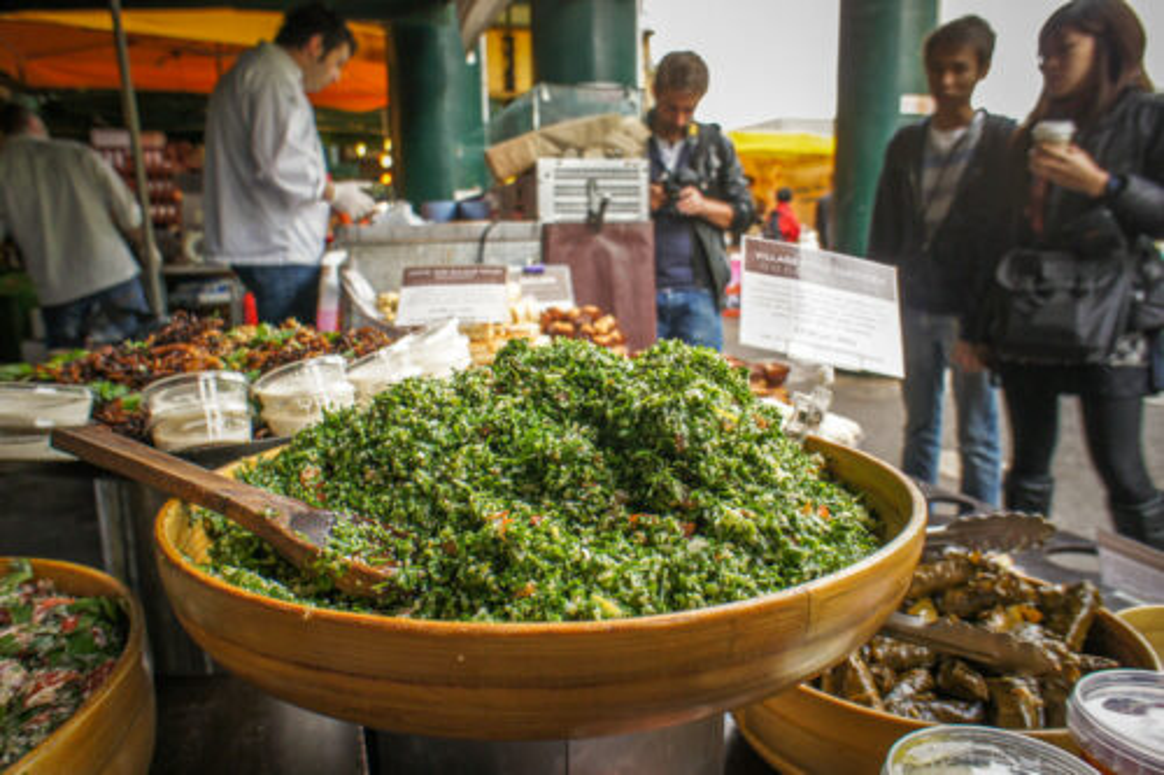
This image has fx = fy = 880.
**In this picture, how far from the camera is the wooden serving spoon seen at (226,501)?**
Roughly 65.5 cm from the viewpoint.

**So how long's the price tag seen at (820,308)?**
It's about 22.1 cm long.

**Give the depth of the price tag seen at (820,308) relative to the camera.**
Somewhere near 115.5 cm.

